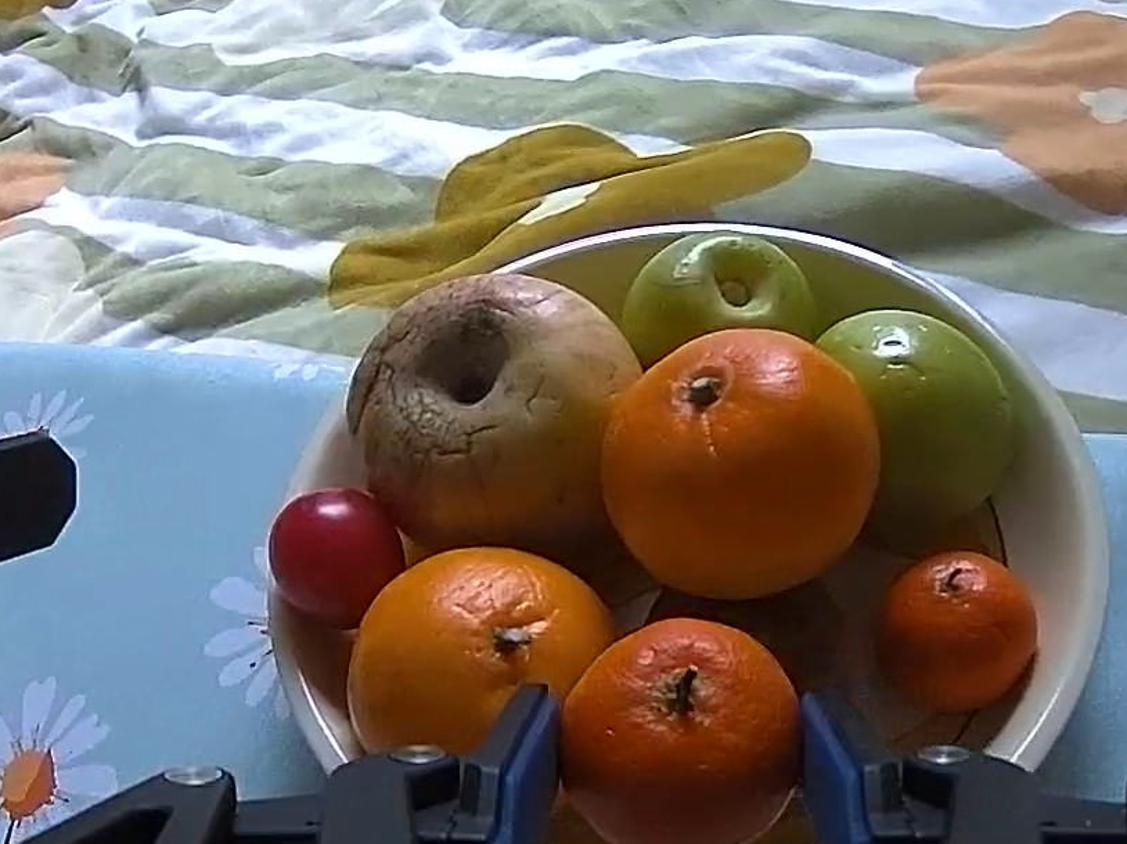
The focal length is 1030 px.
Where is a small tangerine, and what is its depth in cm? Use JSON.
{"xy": [958, 627], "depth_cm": 21.4}
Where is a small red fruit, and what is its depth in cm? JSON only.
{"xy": [332, 552], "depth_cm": 22.1}
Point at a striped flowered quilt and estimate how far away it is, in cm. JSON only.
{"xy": [798, 72], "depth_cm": 72.5}
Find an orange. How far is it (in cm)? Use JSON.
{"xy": [681, 728], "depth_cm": 13.0}
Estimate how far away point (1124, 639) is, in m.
0.244
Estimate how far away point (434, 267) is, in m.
0.630
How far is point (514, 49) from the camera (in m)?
0.793
